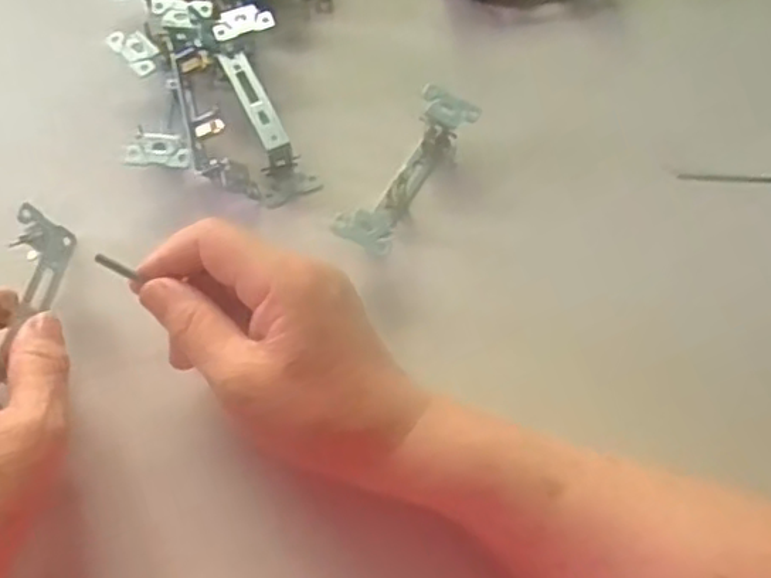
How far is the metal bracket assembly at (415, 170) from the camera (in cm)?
42.1
